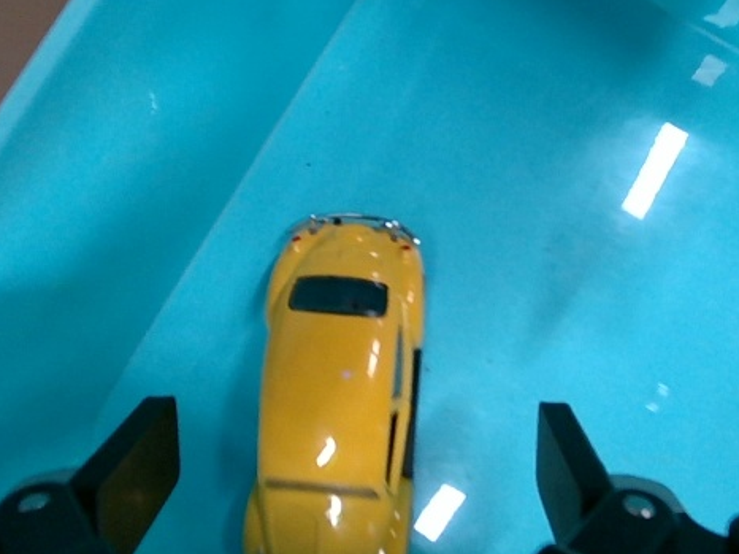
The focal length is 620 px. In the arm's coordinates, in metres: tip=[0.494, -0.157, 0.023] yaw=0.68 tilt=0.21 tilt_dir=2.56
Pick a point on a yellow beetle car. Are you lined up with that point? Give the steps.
Yellow beetle car: pixel (330, 502)
Going straight down, the gripper lands at: (362, 414)
Offset right in the image ≈ -0.009 m
Offset up in the image ≈ -0.020 m
Image right, in the arm's axes = (cos(yaw), sin(yaw)) = (cos(0.68), sin(0.68)) = (0.778, 0.629)
Image up, in the arm's axes = (-sin(yaw), cos(yaw)) = (-0.629, 0.778)
Move = offset right × image right + offset up × image up = -0.009 × (0.778, 0.629) + (-0.020) × (-0.629, 0.778) = (0.006, -0.021) m
Target = tip + move = (0.494, -0.157) + (0.006, -0.021) = (0.500, -0.178) m
Distance to move = √(0.006² + (-0.021)²) = 0.022 m
Lined up (within 0.02 m)? 0.022 ≥ 0.02, so no
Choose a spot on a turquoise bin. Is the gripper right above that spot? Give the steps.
Turquoise bin: pixel (592, 45)
Going straight down, the gripper lands at: (362, 414)
Offset right in the image ≈ 0.074 m
Offset up in the image ≈ 0.110 m
Image right, in the arm's axes = (cos(yaw), sin(yaw)) = (cos(0.68), sin(0.68)) = (0.778, 0.629)
Image up, in the arm's axes = (-sin(yaw), cos(yaw)) = (-0.629, 0.778)
Move = offset right × image right + offset up × image up = 0.074 × (0.778, 0.629) + 0.110 × (-0.629, 0.778) = (-0.012, 0.132) m
Target = tip + move = (0.494, -0.157) + (-0.012, 0.132) = (0.482, -0.025) m
Distance to move = √((-0.012)² + 0.132²) = 0.133 m
Lined up (within 0.02 m)? 0.133 ≥ 0.02, so no
